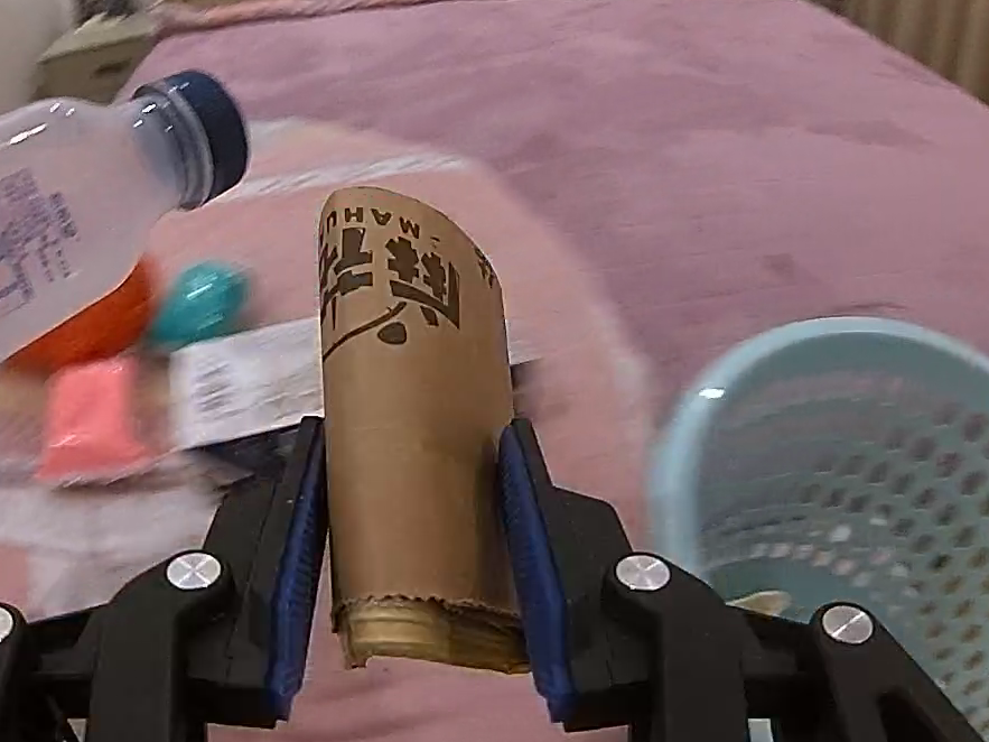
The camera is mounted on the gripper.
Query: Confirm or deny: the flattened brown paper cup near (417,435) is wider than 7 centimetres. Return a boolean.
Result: false
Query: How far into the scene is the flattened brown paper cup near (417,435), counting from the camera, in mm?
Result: approximately 104 millimetres
